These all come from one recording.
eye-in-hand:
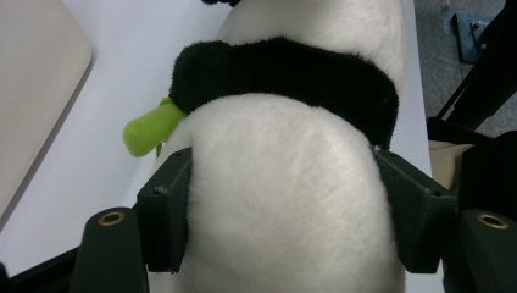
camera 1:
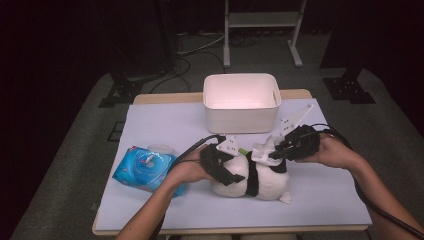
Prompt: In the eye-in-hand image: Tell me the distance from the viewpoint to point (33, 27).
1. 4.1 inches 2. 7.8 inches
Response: 2

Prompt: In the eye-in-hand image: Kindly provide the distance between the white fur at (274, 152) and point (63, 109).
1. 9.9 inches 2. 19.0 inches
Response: 1

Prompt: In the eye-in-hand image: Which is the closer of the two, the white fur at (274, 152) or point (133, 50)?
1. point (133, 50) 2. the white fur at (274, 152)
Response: 2

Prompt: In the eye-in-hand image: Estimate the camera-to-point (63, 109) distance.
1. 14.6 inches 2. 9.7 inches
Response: 2

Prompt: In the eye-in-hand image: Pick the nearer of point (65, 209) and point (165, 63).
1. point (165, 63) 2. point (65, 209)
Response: 2

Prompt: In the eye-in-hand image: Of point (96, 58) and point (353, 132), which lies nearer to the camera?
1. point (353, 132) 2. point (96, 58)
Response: 1

